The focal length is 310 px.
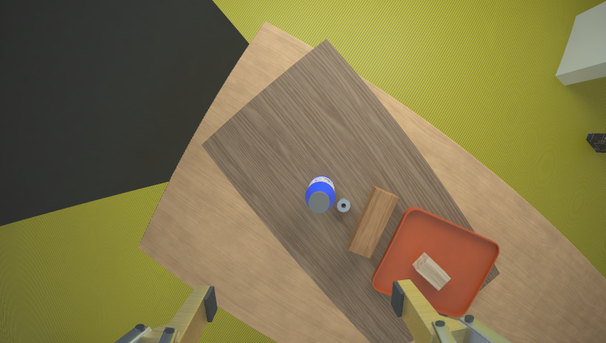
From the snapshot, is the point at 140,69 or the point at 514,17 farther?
the point at 514,17

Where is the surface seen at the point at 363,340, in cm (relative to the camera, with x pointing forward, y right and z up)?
(60.3, 13.2, -36.9)

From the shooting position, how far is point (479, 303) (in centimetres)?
57.4

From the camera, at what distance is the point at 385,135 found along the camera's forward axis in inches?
22.10

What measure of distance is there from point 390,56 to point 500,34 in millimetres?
658

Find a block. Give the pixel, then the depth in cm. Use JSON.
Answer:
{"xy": [371, 222], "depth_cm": 53.8}

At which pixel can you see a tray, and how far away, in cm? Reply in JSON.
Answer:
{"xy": [446, 251], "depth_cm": 56.7}

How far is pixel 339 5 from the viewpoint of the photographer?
137.9cm

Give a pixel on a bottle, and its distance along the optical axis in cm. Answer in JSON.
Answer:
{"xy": [320, 194], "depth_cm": 43.4}

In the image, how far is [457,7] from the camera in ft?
4.338

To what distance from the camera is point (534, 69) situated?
1.309 meters

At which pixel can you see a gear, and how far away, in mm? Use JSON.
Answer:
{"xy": [343, 208], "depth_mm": 565}

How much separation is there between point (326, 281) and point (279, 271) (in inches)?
3.86

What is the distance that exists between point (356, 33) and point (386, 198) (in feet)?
3.668

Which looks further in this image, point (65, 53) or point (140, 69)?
point (140, 69)

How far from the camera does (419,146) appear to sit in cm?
55.9

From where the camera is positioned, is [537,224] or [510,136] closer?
[537,224]

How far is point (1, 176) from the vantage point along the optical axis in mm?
346

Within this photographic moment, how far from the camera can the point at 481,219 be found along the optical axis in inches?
22.01

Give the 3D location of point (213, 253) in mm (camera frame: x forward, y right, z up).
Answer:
(613, -186, -170)

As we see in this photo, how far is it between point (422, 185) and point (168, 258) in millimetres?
554
